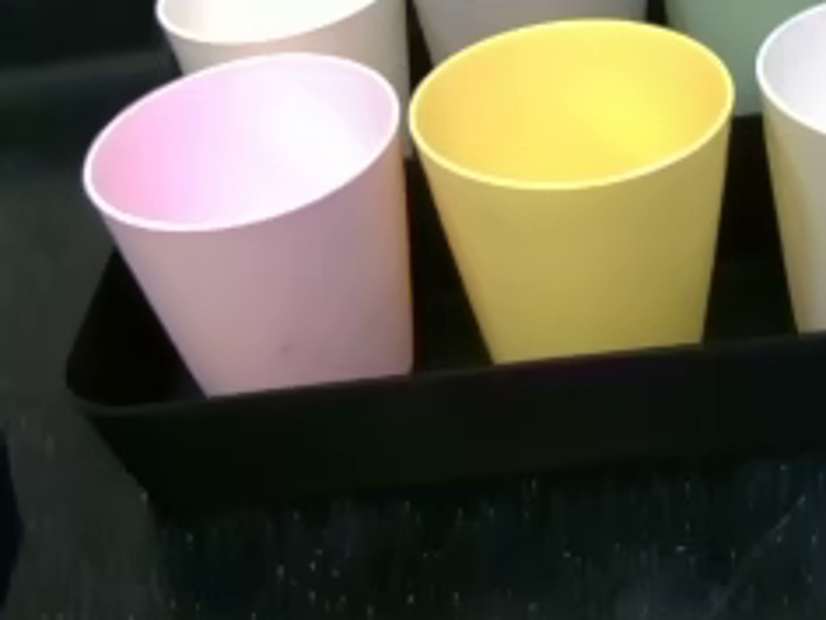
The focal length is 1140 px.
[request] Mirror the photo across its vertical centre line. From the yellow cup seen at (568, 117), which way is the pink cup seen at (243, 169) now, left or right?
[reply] Right
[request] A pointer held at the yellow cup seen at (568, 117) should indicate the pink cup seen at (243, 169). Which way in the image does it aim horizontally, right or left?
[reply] Left
